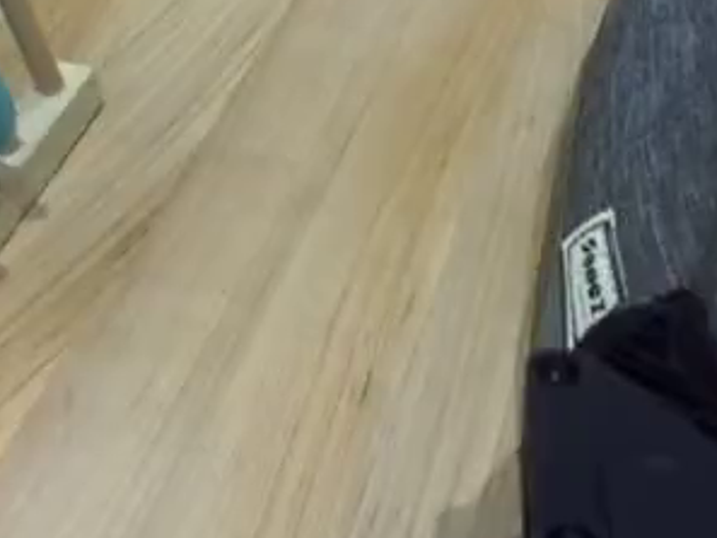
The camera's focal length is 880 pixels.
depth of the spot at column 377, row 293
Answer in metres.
Approximately 0.273m.

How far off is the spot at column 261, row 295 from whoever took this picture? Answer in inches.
The camera is 10.8in from the spot at column 261, row 295.

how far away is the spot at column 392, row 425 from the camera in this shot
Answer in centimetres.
Estimated at 24.8cm.

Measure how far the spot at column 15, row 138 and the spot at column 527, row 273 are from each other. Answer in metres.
0.161m

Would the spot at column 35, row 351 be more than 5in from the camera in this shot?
yes

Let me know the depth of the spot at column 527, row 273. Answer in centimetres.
Approximately 27.7cm.

